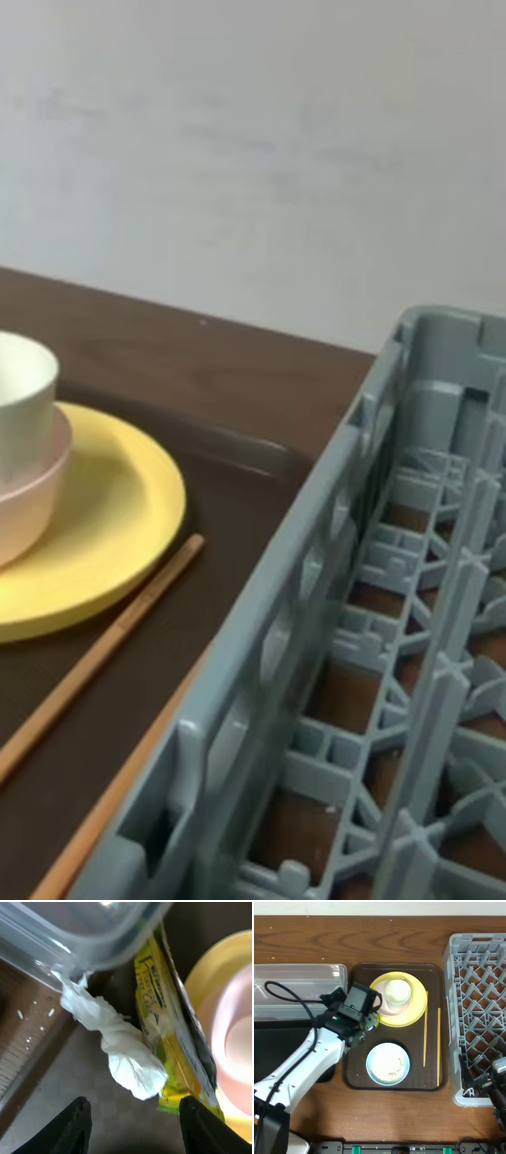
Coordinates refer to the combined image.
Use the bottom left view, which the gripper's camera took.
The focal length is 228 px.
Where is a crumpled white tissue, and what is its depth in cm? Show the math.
Location: (126, 1062)
Opposite edges: (76, 983), (155, 1094)
Span in pixels = sqrt((155 - 76)^2 + (1094 - 983)^2) = 136 px
Physical span ≈ 9.1 cm
Depth = focal length * physical span / span in pixels = 228 * 9.1 / 136 = 15.3 cm
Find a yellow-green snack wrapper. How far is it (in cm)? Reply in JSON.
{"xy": [163, 1042], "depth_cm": 15.3}
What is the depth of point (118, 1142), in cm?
18.3
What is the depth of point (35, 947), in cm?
14.9
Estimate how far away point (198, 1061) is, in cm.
13.3
